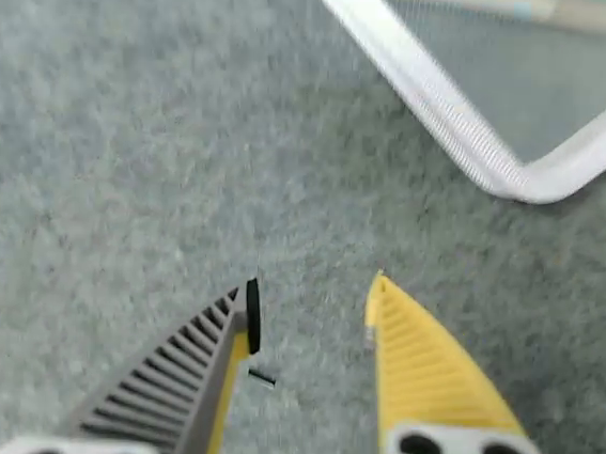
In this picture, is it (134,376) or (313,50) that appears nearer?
(134,376)

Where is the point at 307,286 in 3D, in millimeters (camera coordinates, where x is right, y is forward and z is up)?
(2, 193, -24)

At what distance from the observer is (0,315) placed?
0.621ft

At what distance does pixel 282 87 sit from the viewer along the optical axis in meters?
0.18

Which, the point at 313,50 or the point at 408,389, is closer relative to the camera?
the point at 408,389

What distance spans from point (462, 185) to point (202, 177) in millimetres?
100

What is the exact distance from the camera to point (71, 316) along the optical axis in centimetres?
19.1

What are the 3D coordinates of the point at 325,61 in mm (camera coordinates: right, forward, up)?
(8, 184, 63)

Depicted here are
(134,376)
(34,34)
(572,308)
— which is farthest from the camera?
(572,308)

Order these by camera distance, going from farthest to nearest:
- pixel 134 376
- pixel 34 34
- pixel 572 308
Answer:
1. pixel 572 308
2. pixel 34 34
3. pixel 134 376

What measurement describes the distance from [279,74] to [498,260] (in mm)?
112

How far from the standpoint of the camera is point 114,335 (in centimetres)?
19.2

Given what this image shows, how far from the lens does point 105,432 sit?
7.8cm

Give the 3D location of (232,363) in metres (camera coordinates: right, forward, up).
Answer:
(-0.015, 0.106, -0.030)

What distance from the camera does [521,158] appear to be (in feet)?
0.63

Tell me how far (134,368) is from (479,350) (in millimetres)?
150

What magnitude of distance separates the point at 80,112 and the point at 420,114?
0.423 ft

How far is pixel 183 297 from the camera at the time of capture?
0.19 metres

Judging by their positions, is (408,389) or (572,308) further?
(572,308)

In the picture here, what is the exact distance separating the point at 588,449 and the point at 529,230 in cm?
9.7

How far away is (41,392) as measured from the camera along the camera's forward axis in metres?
0.19

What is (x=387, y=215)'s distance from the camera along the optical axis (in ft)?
0.63

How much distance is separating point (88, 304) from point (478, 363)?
6.20 inches
